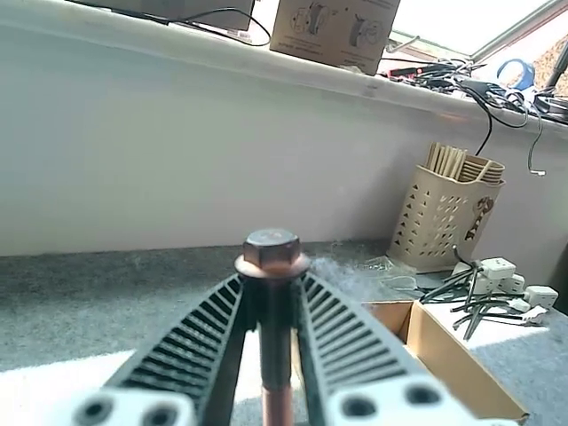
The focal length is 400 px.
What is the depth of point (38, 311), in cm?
37.7
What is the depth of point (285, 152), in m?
0.555
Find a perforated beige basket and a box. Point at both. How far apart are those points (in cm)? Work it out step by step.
Perforated beige basket: at (446, 212), depth ≈ 61.5 cm
Box: at (335, 33), depth ≈ 55.9 cm
Gap in the image plane ≈ 30.6 cm
Depth gap = 61.5 - 55.9 = 5.6 cm
Total distance = √(gap in the image plane² + depth gap²) = √(30.6² + 5.6²) = 31.1 cm
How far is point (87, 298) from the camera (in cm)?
40.9
